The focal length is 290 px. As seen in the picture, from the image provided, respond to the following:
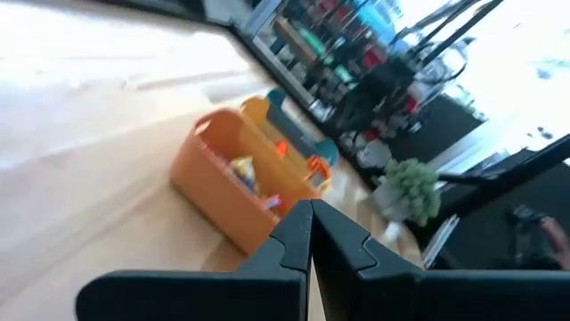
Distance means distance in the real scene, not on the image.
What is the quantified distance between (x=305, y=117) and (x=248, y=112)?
349mm

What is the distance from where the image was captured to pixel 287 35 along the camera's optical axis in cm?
165.8

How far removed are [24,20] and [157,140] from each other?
0.157 m

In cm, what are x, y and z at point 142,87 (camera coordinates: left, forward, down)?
(16.4, 32.7, -8.6)

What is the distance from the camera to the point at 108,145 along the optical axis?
0.244m

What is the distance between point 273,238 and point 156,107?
0.980 ft

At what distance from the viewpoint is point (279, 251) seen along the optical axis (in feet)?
0.216

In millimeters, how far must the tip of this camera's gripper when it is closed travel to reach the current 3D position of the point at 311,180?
270

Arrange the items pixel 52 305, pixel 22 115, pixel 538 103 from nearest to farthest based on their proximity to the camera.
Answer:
pixel 52 305 < pixel 22 115 < pixel 538 103

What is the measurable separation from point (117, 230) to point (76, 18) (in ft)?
0.868

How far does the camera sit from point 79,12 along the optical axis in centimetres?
32.8

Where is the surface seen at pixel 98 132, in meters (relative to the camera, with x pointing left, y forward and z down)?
(0.161, 0.245, -0.026)

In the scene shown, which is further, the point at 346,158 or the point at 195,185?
the point at 346,158

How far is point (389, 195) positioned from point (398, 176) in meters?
0.047

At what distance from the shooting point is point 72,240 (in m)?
0.179

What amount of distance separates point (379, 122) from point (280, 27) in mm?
1326

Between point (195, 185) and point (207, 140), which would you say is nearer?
point (195, 185)

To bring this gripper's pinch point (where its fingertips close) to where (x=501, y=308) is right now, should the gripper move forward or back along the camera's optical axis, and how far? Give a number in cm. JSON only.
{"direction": "back", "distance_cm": 7.3}

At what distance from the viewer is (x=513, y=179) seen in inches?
26.07

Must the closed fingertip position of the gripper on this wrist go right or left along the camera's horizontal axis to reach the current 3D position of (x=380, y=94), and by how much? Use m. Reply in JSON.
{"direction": "right", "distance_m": 0.167}

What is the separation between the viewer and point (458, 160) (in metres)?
4.734

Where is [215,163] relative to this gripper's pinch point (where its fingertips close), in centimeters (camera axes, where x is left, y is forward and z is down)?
(6.9, 12.9, -1.9)

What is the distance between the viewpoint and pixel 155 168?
266 millimetres

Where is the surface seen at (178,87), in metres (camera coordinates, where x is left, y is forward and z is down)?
(0.144, 0.382, -0.100)

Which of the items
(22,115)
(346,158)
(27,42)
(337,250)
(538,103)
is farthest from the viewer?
(538,103)

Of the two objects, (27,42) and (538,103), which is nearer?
(27,42)

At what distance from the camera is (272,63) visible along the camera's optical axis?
0.739 metres
